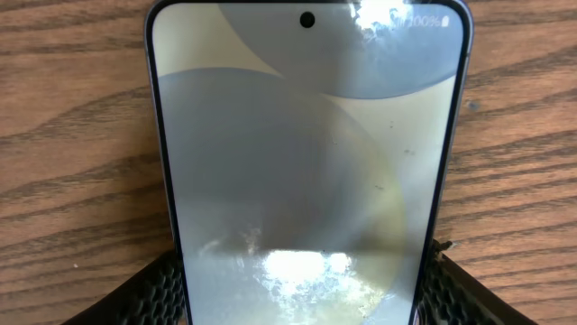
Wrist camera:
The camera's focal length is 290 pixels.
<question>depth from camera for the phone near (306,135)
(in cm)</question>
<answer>7.3 centimetres or so.</answer>
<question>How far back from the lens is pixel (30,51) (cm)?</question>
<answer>That's 7.6 centimetres.</answer>
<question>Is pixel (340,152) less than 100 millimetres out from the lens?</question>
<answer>Yep.</answer>
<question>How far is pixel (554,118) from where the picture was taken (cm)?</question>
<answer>The camera is 8.1 centimetres from pixel (554,118).</answer>
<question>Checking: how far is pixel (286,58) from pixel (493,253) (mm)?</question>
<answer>Close to 92 millimetres.</answer>
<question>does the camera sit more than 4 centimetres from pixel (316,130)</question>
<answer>Yep.</answer>
